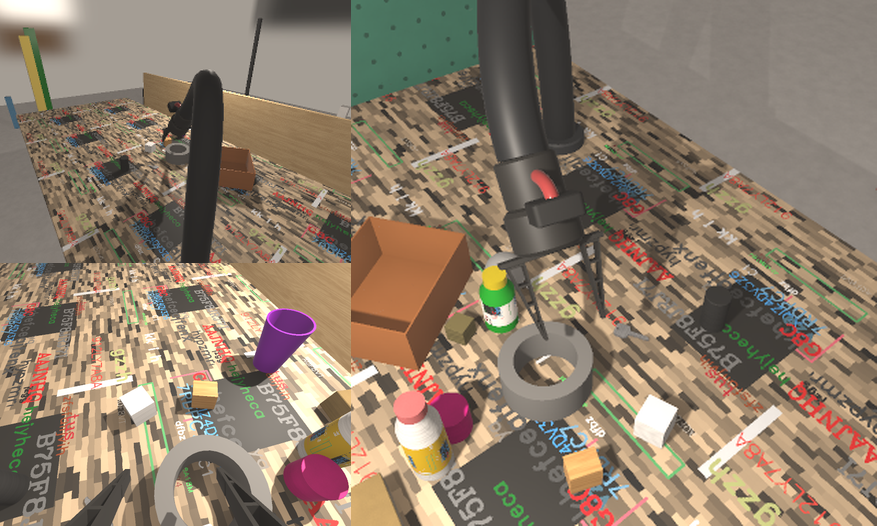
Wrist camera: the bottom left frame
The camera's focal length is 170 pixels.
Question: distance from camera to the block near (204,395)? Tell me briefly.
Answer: Depth: 24.5 centimetres.

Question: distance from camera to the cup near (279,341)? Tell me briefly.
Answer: Depth: 24.9 centimetres.

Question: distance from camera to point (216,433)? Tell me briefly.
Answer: Depth: 24.9 centimetres.

